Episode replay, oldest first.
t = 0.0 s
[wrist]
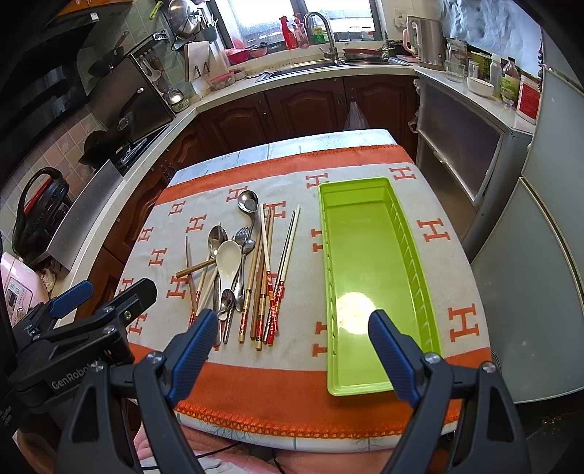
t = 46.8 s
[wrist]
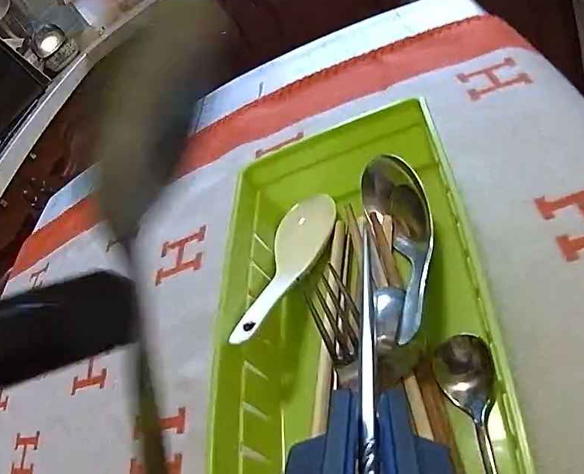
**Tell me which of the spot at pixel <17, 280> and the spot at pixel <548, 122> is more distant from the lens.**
The spot at pixel <17, 280>.

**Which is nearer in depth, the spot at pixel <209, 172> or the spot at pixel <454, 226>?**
The spot at pixel <454, 226>.

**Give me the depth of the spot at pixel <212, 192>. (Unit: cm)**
37.9 centimetres.

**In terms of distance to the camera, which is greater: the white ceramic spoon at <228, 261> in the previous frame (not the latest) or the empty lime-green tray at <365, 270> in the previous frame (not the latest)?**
The white ceramic spoon.

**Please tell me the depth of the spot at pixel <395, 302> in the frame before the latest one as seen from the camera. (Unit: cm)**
25.4 centimetres.

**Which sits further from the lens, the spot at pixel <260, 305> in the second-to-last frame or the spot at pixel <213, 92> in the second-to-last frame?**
The spot at pixel <213, 92> in the second-to-last frame.

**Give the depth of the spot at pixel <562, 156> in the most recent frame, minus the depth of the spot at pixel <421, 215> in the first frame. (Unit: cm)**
-9.9 centimetres.

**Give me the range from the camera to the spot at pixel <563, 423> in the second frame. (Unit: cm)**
14.0 centimetres.

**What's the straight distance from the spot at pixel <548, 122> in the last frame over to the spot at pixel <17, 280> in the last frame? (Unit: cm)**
62.0 centimetres.

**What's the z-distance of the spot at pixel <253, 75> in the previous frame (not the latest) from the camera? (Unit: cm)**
103.6 centimetres.

